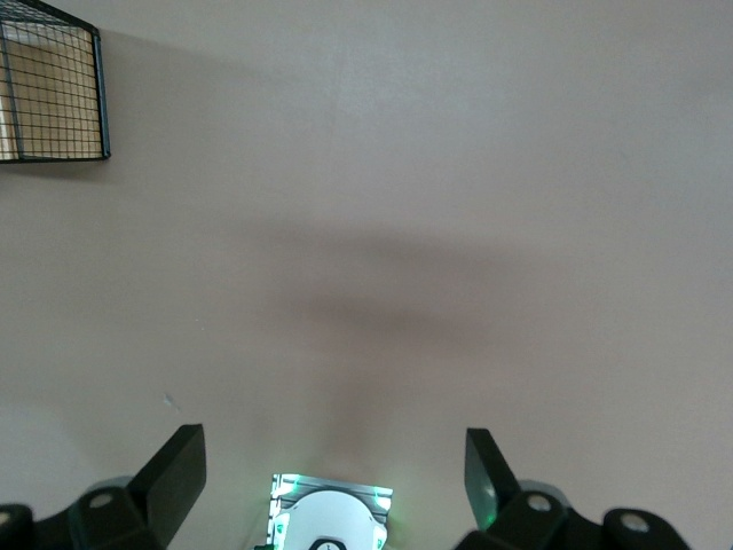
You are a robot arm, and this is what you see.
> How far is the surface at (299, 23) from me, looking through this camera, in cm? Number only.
53
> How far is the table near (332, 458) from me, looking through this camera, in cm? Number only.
71
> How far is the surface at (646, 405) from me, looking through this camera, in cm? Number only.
66
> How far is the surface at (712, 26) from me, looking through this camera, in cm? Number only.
52
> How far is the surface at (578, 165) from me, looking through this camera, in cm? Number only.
57
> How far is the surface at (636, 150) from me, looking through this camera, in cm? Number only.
56
